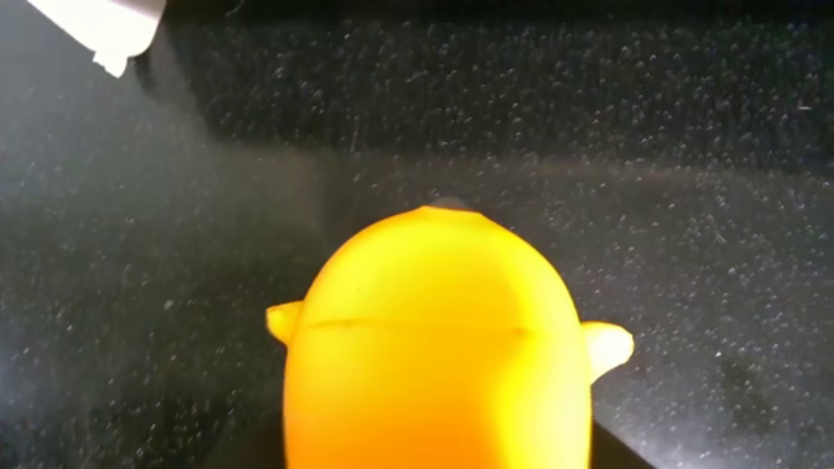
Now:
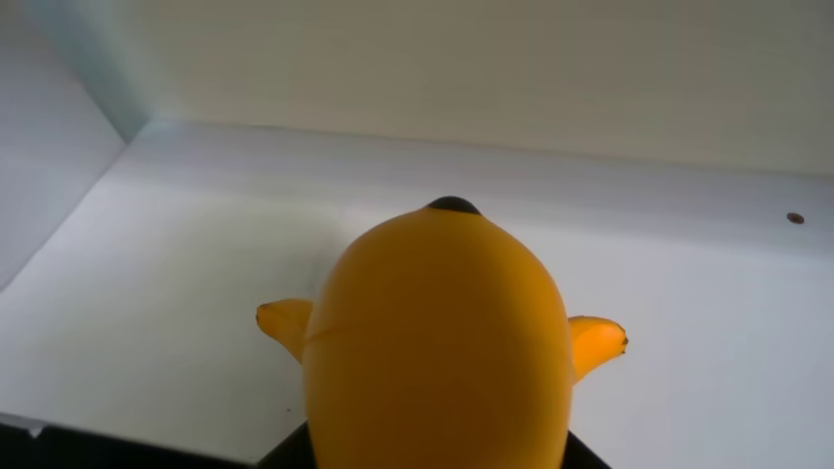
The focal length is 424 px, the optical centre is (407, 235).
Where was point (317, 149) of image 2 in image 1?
out of view
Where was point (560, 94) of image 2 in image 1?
out of view
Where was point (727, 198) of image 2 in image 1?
out of view
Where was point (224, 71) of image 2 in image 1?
out of view
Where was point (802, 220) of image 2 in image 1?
out of view
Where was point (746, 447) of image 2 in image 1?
out of view
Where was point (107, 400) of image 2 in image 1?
out of view
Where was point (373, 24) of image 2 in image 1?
out of view
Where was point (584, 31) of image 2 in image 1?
out of view
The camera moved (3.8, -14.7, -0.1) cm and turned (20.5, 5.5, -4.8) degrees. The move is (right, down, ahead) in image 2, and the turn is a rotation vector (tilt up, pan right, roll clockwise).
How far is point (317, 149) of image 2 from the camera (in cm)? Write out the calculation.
Same point in image 1: out of view, so can't triangulate
Depth ≈ 27.8 cm
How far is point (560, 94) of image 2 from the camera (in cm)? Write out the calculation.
Same point in image 1: out of view, so can't triangulate
Depth ≈ 23.1 cm
